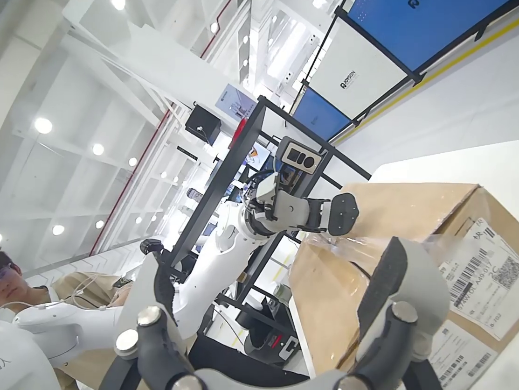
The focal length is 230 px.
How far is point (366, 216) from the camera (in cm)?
31.0
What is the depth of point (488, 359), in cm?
22.8
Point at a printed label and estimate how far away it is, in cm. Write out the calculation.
Location: (493, 287)
Opposite edges: (461, 314), (513, 250)
Size in the image = √((513 − 461)² + (314 − 250)²) = 82 px
True size ≈ 7.9 cm
Depth = focal length × true size / size in the image = 230 × 7.9 / 82 = 22.2 cm
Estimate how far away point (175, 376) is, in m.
0.063
